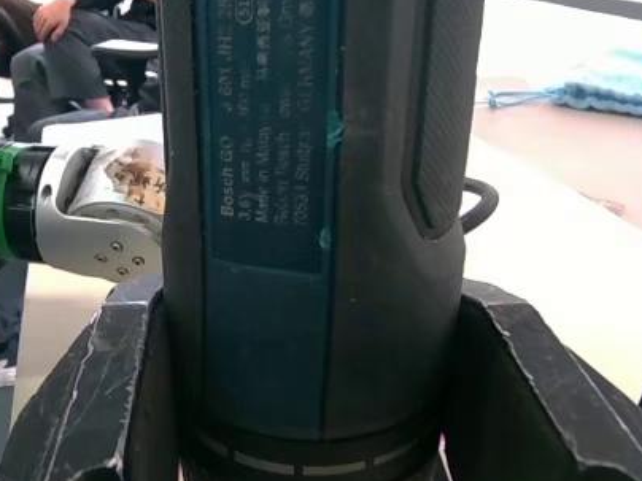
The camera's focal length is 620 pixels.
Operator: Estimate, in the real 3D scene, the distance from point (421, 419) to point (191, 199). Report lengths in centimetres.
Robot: Approx. 4.0 cm
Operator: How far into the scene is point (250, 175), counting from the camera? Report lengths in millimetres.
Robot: Approx. 63 mm
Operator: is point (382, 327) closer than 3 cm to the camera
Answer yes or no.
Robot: No
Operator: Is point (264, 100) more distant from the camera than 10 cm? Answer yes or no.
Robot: No
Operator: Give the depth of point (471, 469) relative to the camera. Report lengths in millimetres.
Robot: Approx. 80 mm
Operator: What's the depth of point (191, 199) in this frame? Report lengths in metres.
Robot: Approx. 0.066 m
